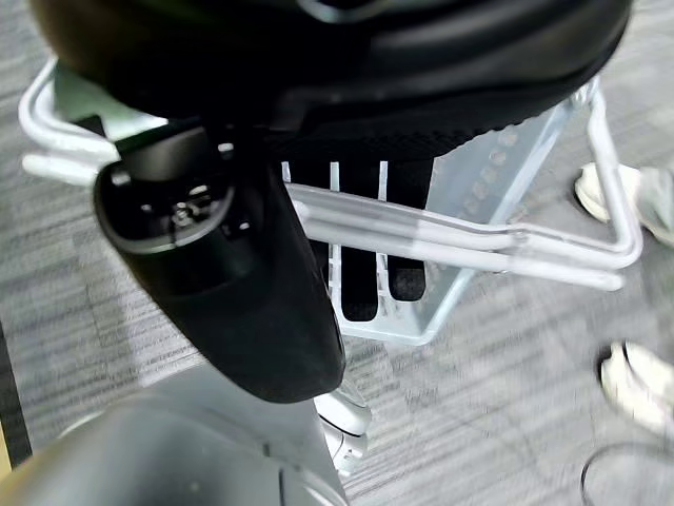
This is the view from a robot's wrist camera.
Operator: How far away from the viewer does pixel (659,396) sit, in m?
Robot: about 0.641 meters
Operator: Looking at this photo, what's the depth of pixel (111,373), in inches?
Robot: about 23.3 inches
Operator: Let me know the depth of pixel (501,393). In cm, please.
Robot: about 63.3 centimeters
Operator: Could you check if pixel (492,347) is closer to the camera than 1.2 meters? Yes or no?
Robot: yes
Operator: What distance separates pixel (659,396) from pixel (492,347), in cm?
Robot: about 36.1 centimeters
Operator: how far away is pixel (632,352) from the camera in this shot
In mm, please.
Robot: about 658 millimeters
